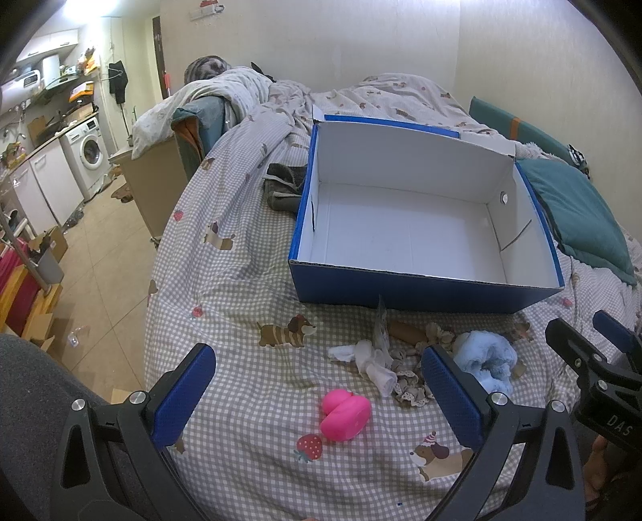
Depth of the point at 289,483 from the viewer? 15.7cm
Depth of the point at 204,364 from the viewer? 9.4cm
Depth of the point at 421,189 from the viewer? 39.2cm
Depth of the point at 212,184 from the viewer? 42.5cm
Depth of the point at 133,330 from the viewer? 81.9cm
